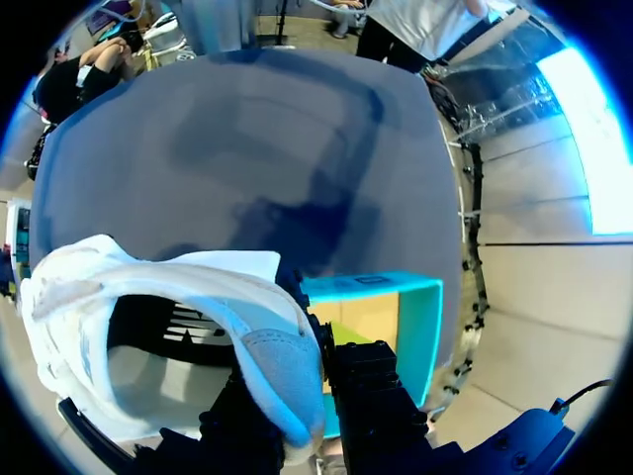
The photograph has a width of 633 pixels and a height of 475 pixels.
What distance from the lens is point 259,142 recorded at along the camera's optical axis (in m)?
0.40

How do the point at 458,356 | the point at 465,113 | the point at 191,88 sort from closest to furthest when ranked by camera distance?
the point at 191,88 → the point at 465,113 → the point at 458,356

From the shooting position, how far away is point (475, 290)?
1527 mm

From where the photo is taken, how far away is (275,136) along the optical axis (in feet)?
1.32

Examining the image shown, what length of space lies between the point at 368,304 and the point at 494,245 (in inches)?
58.99

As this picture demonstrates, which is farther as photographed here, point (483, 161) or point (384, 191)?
point (483, 161)

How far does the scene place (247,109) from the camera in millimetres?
390

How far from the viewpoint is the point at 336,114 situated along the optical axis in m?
0.43

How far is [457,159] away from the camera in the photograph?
1.49 m

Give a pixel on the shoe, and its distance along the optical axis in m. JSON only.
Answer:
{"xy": [149, 287], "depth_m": 0.078}

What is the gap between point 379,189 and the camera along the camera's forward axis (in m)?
0.45

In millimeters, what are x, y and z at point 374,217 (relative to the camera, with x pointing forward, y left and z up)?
(442, -130, 55)

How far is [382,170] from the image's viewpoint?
450mm

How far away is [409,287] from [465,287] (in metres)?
1.72

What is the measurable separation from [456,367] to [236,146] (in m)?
2.50

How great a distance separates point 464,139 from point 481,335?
78.39 inches

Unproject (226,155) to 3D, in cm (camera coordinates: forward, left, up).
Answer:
(38.2, 18.5, 18.0)

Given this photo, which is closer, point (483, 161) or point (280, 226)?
point (280, 226)
